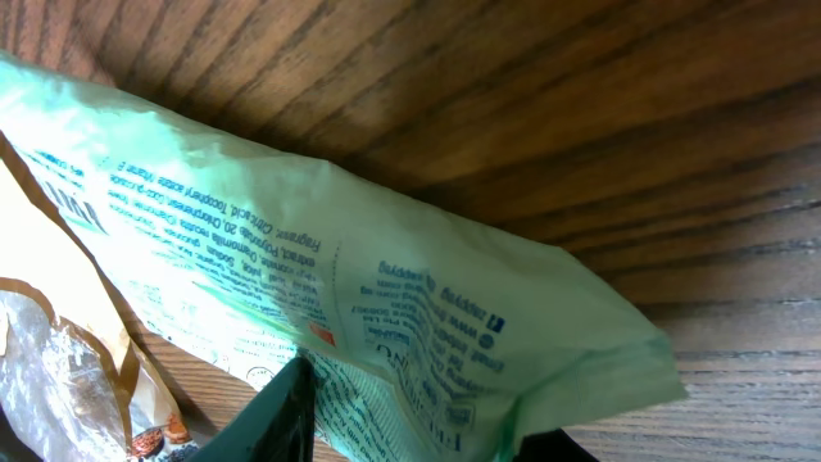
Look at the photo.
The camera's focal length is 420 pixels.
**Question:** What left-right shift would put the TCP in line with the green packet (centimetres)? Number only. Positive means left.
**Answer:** -2.6

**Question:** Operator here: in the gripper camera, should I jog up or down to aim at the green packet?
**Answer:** up

